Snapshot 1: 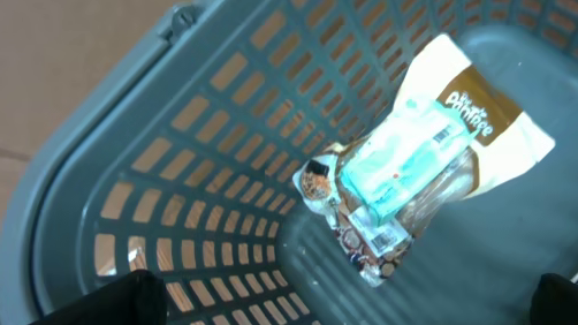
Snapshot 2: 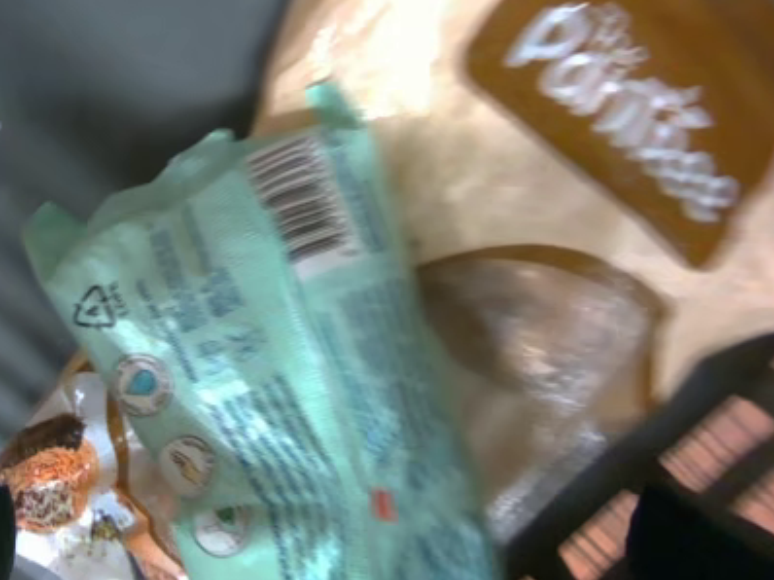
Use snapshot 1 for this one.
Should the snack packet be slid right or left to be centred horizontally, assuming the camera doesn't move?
Left.

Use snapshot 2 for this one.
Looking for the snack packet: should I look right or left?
Left.

